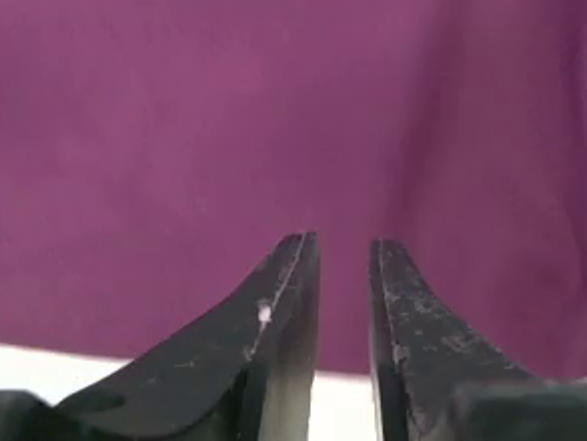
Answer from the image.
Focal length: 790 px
How far is point (53,163) from where the picture was taken?
23.4 centimeters

Give the 3D distance separating point (131,251) and point (43,9).
7.5 centimeters

Camera-to-point (129,129) range?
23.1 centimeters

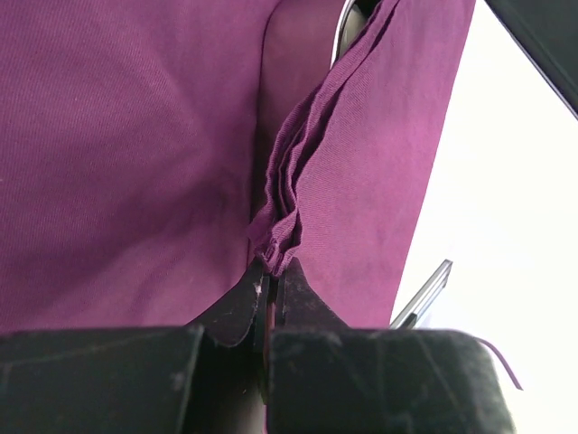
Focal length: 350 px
How far is point (245,136) from where the picture was taken?
16.9 centimeters

Give the 3D distance separating point (435,69) and point (549,226).
56.2 centimeters

Camera-to-point (496,247) range?
70.4 centimeters

